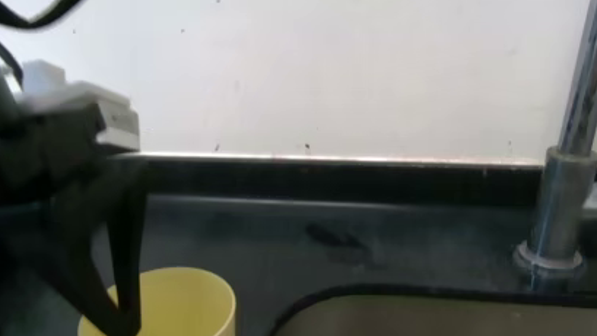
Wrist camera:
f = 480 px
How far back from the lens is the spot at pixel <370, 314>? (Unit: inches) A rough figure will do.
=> 14
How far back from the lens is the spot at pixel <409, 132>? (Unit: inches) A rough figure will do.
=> 19
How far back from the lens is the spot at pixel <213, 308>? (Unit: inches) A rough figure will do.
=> 10
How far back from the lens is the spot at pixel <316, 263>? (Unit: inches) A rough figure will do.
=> 17
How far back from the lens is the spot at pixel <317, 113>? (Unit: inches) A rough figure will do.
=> 20
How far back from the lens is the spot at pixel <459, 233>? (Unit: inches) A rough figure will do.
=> 18
